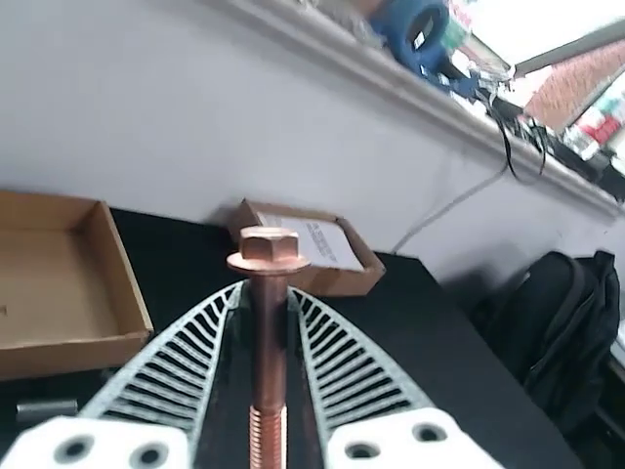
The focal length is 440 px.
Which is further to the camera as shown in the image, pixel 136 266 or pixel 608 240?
pixel 608 240

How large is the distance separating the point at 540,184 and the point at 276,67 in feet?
2.110

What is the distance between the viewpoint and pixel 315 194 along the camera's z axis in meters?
0.594

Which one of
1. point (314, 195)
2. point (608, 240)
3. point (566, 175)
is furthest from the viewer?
point (608, 240)

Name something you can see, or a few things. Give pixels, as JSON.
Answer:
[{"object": "copper hex-head bolt", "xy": [266, 323]}]

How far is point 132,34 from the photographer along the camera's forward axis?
0.374m

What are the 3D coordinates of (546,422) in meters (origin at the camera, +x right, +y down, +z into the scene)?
(0.349, 0.280, 0.640)

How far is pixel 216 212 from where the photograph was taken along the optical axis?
0.533 m

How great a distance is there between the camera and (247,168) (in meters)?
0.512

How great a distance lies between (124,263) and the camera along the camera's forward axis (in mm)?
377

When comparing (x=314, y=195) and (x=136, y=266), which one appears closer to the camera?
(x=136, y=266)

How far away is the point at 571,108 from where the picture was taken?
100.9 cm

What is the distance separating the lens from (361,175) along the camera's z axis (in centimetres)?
61.0

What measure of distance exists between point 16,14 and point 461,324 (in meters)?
0.708

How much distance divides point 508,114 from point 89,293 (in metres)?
0.688

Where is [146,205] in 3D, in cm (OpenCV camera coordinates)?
(-17.2, -2.4, 48.8)

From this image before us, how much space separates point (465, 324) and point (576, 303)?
36.6cm

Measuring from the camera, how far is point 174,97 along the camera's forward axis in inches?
16.59
